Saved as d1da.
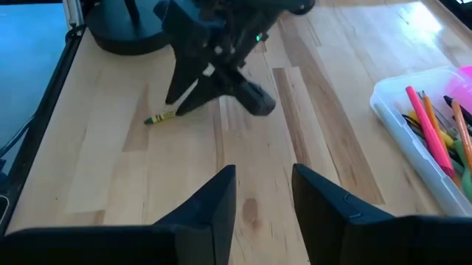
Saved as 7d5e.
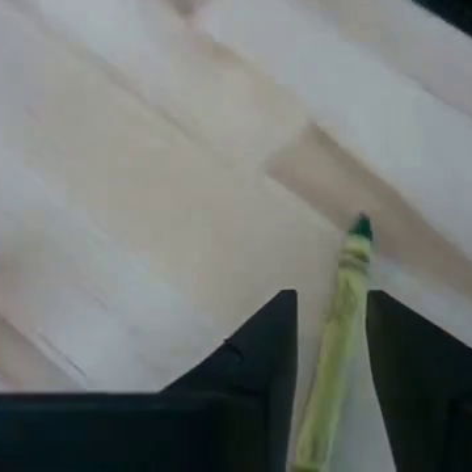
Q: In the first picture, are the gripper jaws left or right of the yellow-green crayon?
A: right
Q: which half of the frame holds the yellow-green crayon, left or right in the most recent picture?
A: right
